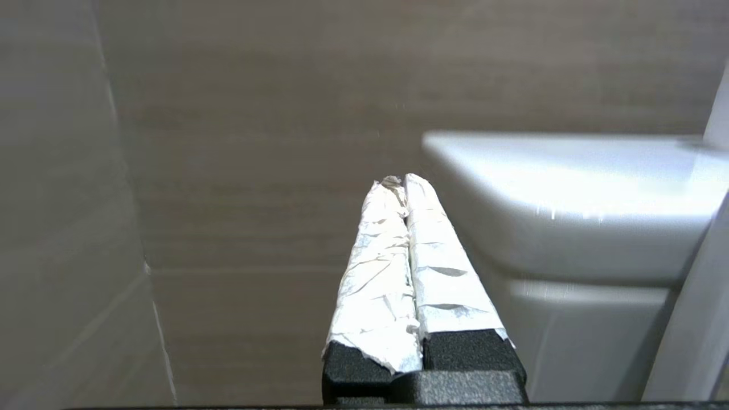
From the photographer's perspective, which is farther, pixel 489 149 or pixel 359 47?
pixel 359 47

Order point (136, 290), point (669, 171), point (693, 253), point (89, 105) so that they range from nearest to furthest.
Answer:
point (693, 253), point (669, 171), point (89, 105), point (136, 290)

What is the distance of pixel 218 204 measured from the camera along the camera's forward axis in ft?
1.254

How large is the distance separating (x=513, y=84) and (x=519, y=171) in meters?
0.225

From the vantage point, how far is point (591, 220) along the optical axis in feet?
0.418

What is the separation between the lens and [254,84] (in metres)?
0.344

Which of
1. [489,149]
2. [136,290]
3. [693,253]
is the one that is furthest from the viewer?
[136,290]

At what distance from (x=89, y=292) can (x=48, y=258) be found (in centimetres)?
5.4

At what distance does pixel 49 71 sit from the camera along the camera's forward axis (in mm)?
270

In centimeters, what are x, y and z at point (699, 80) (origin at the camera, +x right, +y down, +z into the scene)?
(33.8, -13.1, 37.1)

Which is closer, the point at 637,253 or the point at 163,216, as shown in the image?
the point at 637,253

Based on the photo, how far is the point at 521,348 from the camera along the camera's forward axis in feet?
0.477

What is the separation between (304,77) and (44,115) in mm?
201

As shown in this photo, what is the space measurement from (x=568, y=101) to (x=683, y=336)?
0.312 metres

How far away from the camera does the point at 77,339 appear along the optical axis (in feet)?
0.961

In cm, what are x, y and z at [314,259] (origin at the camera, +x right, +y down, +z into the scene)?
(-5.6, 5.5, 41.1)

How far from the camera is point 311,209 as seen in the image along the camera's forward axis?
39.1cm

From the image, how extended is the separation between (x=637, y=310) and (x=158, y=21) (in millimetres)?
394

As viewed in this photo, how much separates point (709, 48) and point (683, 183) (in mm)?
323

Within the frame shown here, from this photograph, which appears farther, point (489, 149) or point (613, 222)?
point (489, 149)

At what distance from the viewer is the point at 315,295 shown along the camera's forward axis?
427 mm

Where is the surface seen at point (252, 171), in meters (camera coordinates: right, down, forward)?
(-0.114, -0.039, 0.373)

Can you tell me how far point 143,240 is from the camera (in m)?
0.390
